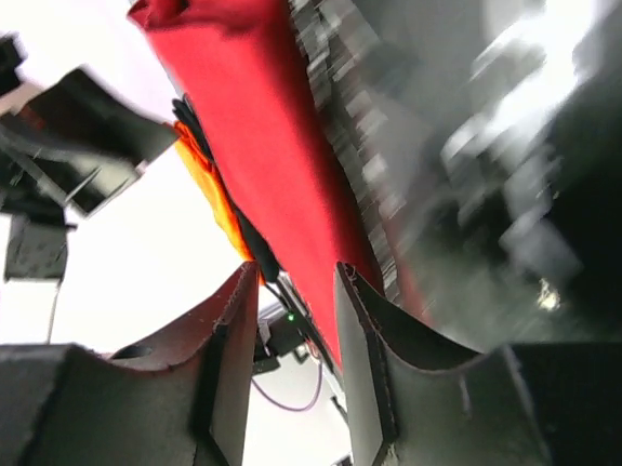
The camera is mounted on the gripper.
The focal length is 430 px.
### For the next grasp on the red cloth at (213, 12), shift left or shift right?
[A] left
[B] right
A

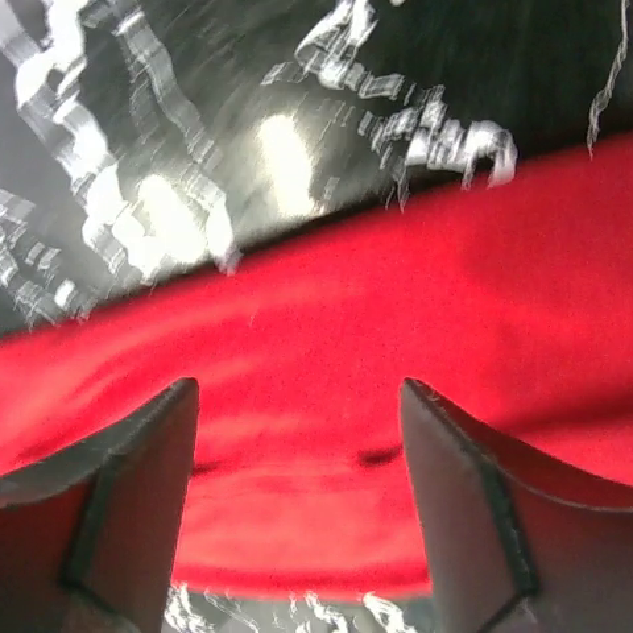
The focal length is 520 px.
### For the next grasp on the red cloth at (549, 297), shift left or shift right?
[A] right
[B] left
A

